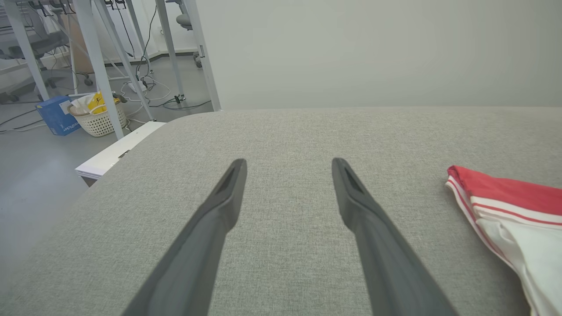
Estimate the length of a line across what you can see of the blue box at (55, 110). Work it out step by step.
Real span ≈ 22.9 cm
Endpoints: (51, 98), (65, 135)
Span in the image = √((65 − 51)² + (135 − 98)²) = 40 px
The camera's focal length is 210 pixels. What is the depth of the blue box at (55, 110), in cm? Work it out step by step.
Depth = focal length × real span ÷ span in the image = 210 × 22.9 ÷ 40 = 120.2 cm
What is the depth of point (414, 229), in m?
0.20
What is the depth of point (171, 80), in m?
2.04
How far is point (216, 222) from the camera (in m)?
0.07
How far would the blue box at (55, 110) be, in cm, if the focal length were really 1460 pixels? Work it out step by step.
Depth = focal length × real span ÷ span in the image = 1460 × 22.9 ÷ 40 = 835.9 cm
